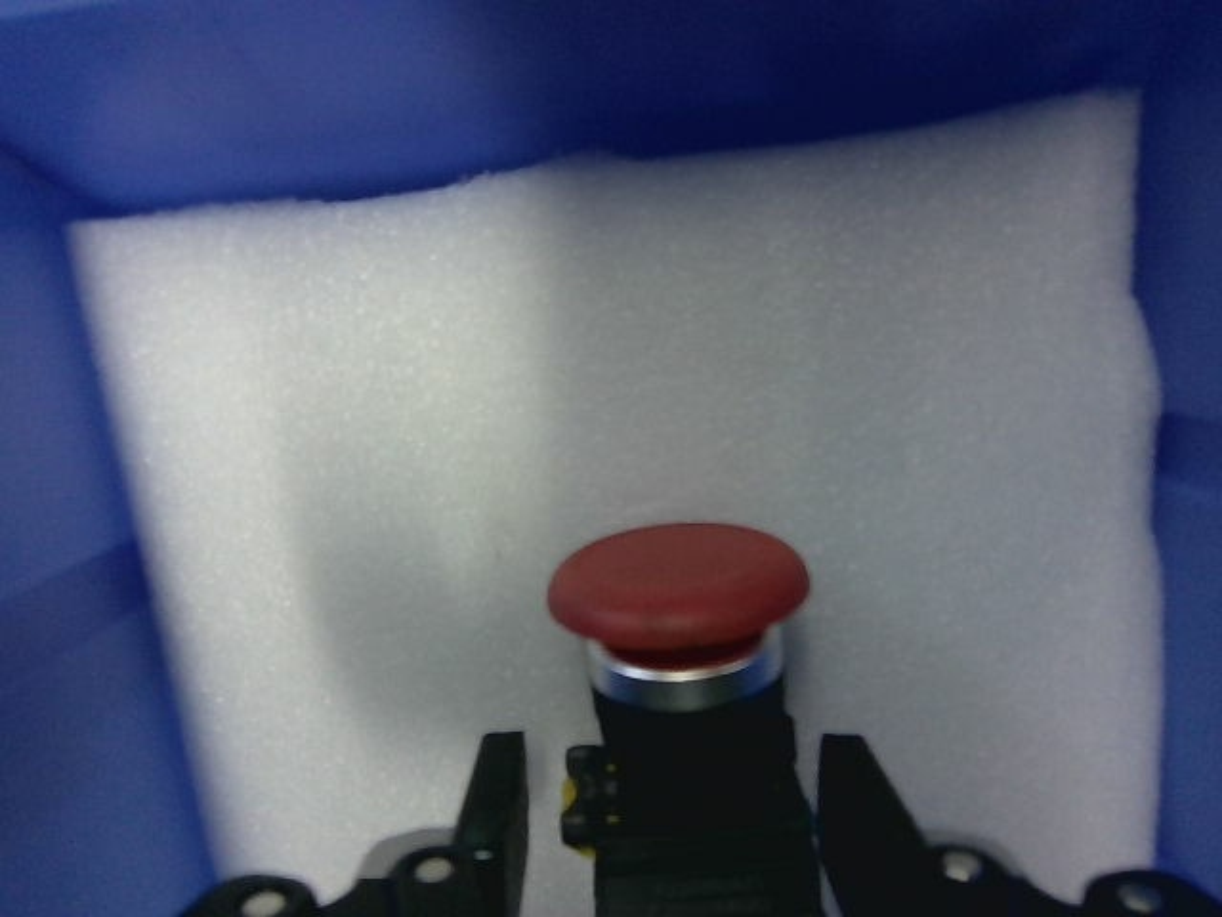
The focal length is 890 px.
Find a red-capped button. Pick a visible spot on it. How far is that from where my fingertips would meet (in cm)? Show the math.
Where the fingertips would meet: pixel (684, 779), depth ≈ 16.0 cm
Red-capped button: pixel (680, 587), depth ≈ 12.3 cm
Ahead = object depth - fingertip depth = 12.3 - 16.0 = -3.7 cm
Right of the fingertips ≈ -0.3 cm
Down from the fingertips ≈ -4.0 cm
Distance = √(ahead² + right² + down²) = √((-3.7)² + (-0.3)² + (-4.0)²) = 5.5 cm
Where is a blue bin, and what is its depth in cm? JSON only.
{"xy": [142, 104], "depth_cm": 12.1}
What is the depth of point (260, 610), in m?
0.15
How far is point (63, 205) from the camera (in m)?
0.14
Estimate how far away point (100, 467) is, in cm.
14.4
